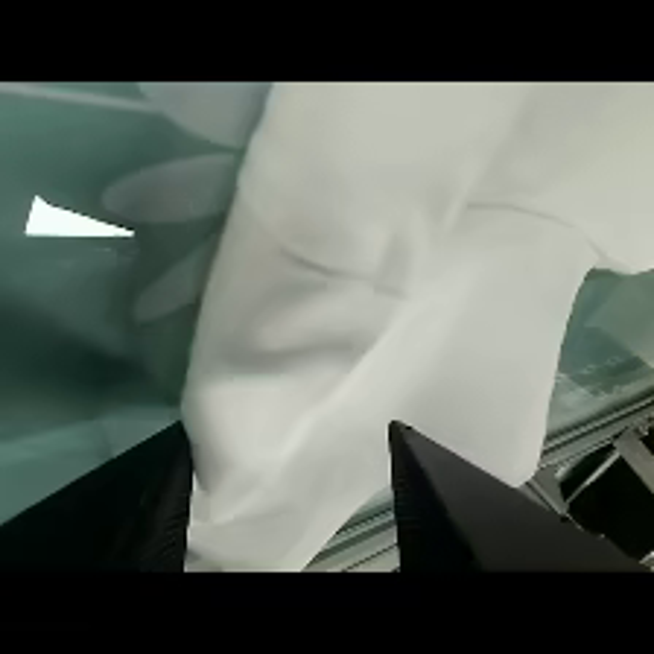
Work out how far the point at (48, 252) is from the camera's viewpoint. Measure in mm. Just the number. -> 115
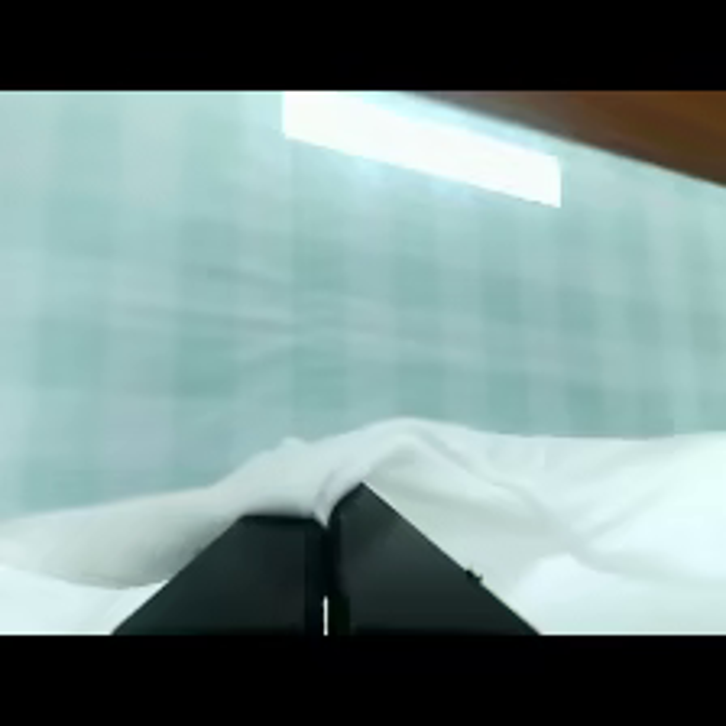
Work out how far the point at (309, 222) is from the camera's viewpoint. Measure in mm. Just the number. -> 548
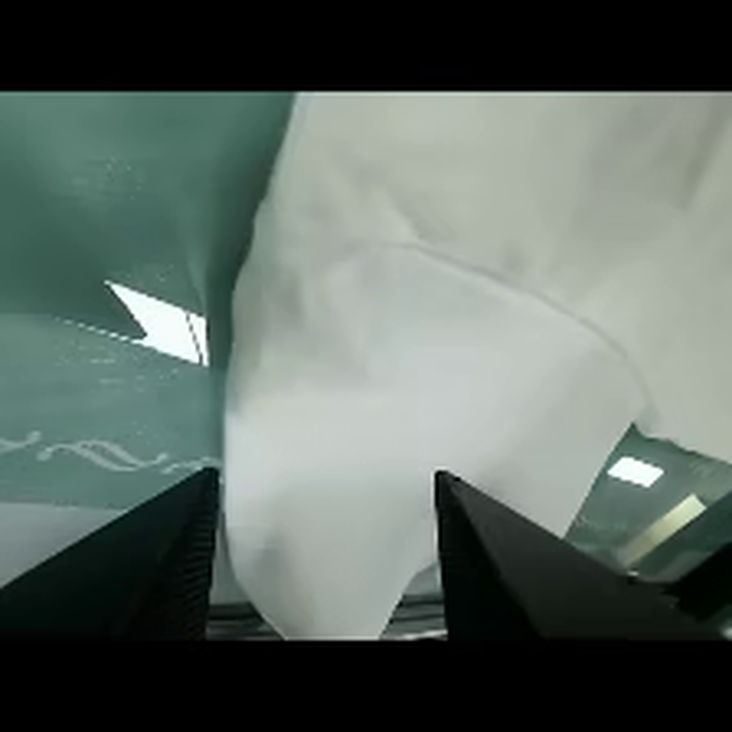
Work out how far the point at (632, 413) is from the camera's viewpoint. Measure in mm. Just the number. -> 348
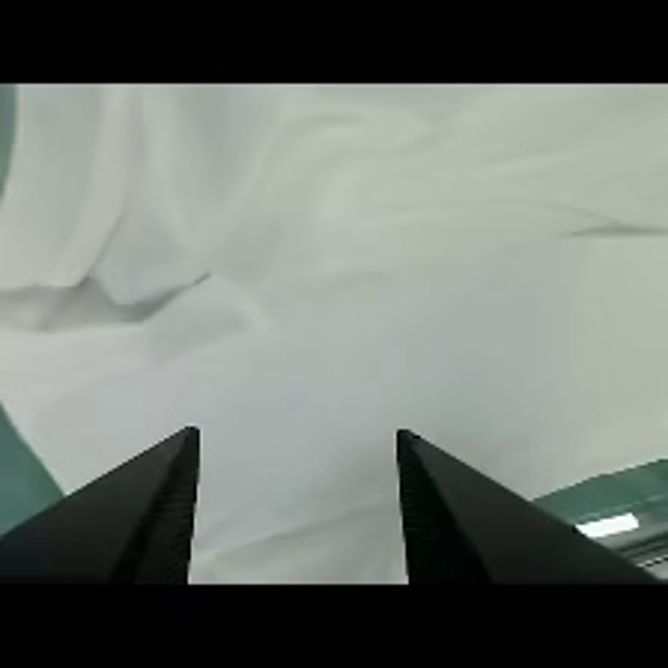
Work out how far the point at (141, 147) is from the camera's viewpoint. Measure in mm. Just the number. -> 208
